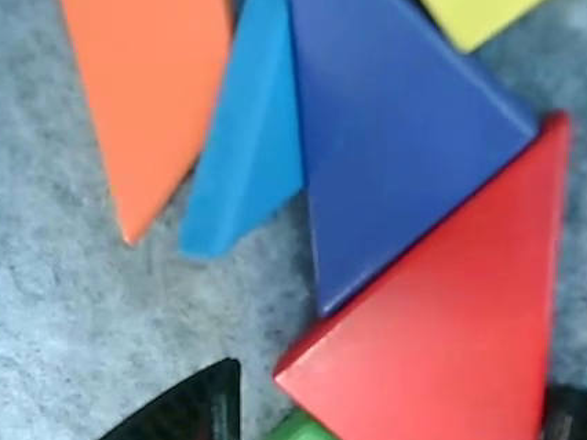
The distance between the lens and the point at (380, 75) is 0.080 m.
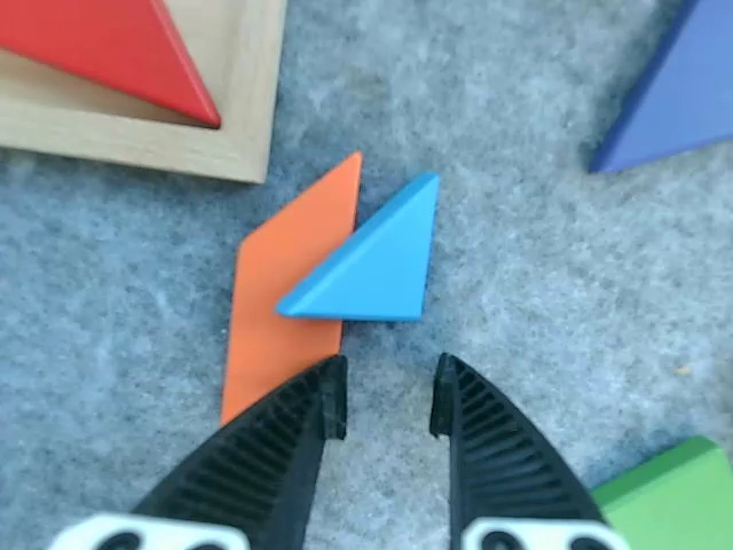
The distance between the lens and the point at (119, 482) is 0.127 m.
